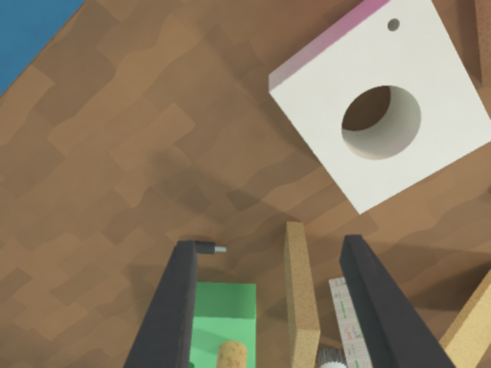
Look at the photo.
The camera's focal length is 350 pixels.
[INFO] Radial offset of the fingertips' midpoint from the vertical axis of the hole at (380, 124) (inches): 2.6
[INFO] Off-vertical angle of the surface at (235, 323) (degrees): 88
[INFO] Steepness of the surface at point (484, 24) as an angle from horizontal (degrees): 90
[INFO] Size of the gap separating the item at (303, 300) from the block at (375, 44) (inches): 2.0
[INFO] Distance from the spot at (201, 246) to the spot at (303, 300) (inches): 4.5
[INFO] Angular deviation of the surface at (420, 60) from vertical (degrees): 90
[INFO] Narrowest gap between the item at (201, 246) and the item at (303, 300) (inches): 2.0
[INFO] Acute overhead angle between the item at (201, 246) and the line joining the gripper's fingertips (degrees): 4
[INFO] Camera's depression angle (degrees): 63
